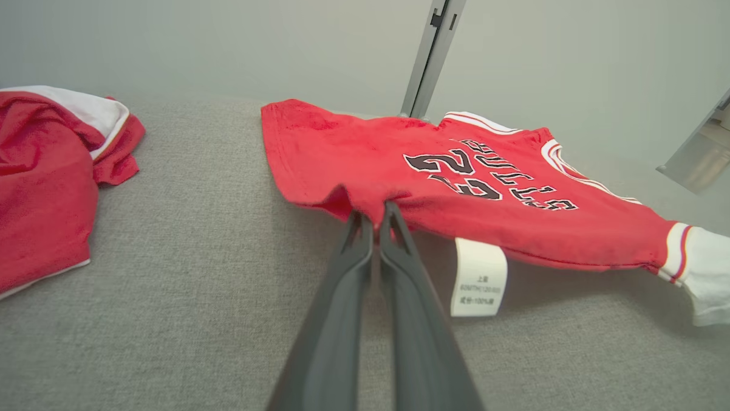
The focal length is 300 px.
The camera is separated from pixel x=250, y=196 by 0.242 m.
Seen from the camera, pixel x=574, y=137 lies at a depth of 0.957 m.
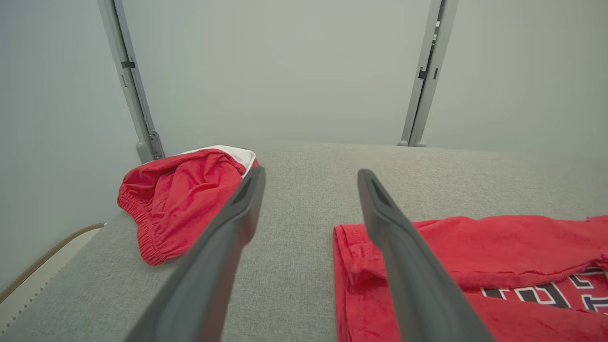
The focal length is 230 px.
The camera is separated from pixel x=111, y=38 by 0.650 m.
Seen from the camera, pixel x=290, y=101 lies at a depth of 0.836 m.
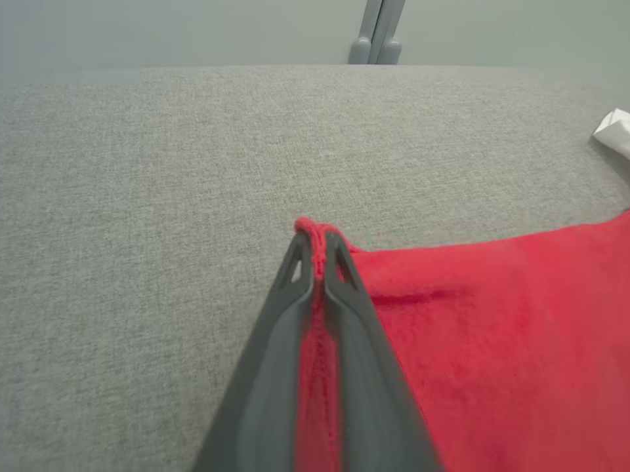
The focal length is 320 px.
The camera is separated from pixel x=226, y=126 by 0.196 m.
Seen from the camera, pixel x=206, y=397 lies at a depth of 0.113 m.
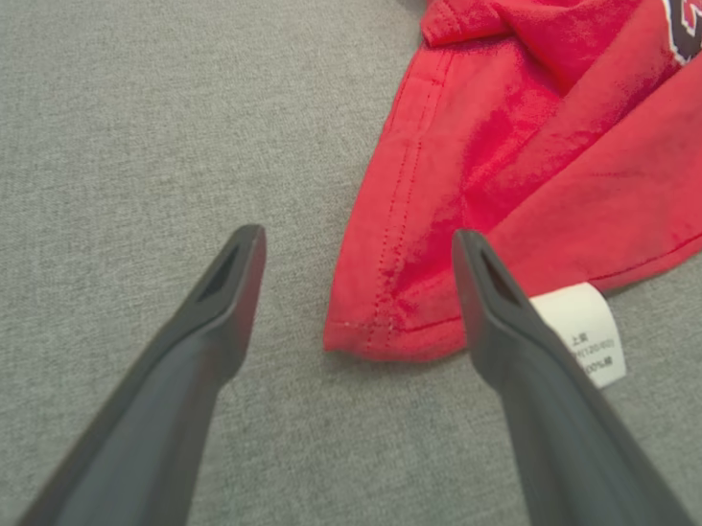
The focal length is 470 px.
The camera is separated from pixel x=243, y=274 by 0.088 m.
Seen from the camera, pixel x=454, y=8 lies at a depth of 0.223 m.
